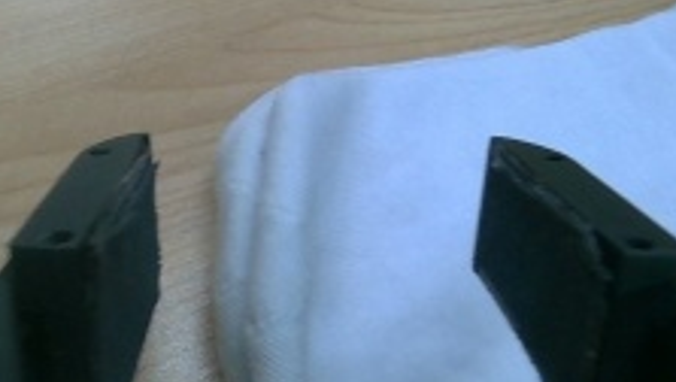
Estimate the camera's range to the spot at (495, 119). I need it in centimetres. 16.1 cm, roughly.
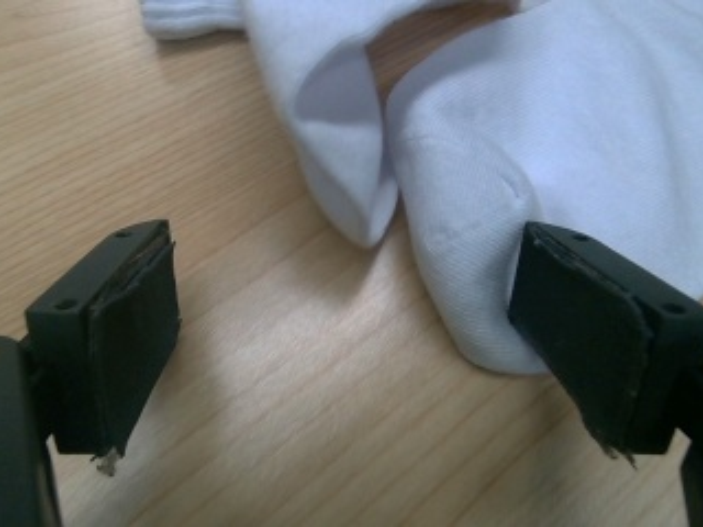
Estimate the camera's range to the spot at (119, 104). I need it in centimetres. 12.6 cm, roughly.
